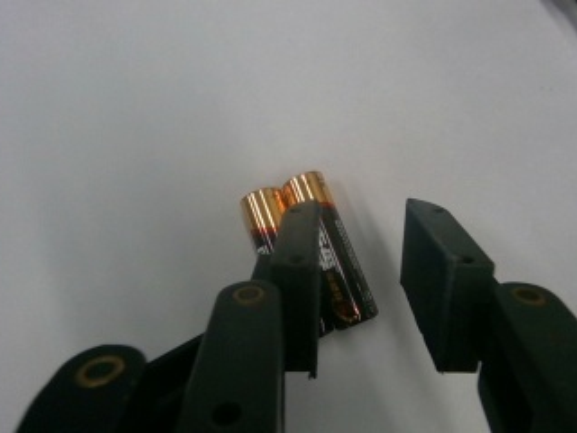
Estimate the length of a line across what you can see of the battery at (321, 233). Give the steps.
Real size ~ 4.9 cm
Edges: (298, 175), (358, 324)
Size in the image = sqrt((358 - 298)**2 + (324 - 175)**2) = 161 px
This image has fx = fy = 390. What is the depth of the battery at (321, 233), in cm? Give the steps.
Depth = focal length * real size / size in the image = 390 * 4.9 / 161 = 11.9 cm
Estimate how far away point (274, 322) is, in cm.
6.3
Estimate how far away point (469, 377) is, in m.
0.121
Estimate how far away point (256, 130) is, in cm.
14.2
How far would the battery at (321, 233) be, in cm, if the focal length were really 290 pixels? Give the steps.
Depth = focal length * real size / size in the image = 290 * 4.9 / 161 = 8.8 cm
